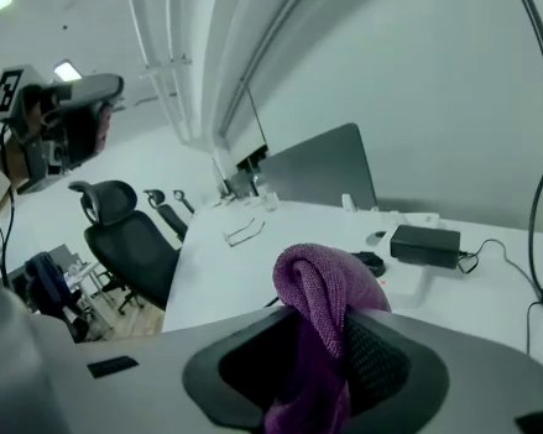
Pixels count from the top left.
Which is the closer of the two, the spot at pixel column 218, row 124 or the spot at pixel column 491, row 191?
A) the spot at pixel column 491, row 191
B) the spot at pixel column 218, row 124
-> A) the spot at pixel column 491, row 191
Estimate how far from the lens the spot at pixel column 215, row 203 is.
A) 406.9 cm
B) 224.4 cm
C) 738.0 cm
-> B) 224.4 cm
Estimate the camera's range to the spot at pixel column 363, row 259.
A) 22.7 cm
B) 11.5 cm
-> A) 22.7 cm
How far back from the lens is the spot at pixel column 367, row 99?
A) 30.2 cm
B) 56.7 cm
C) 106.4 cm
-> B) 56.7 cm
